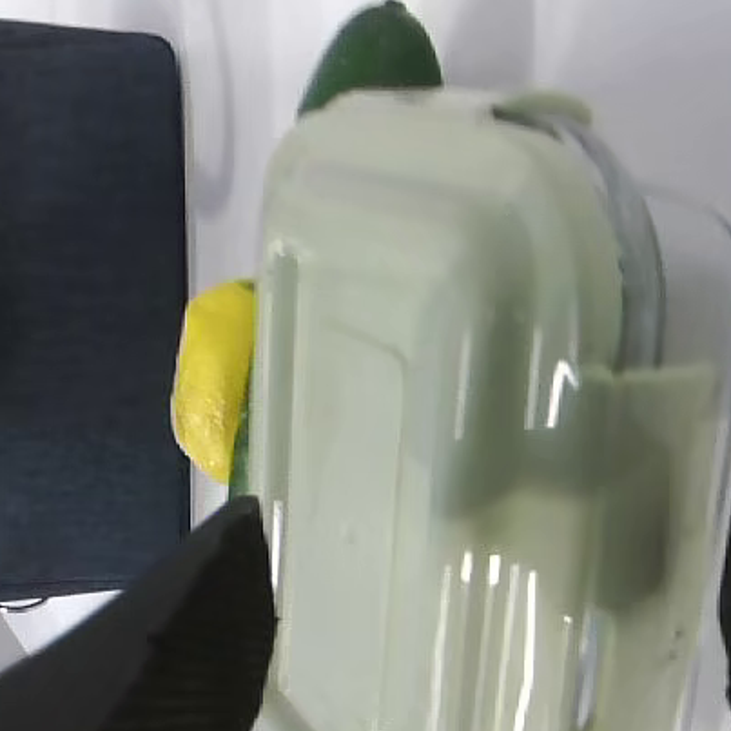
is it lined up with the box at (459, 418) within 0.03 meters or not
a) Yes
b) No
a)
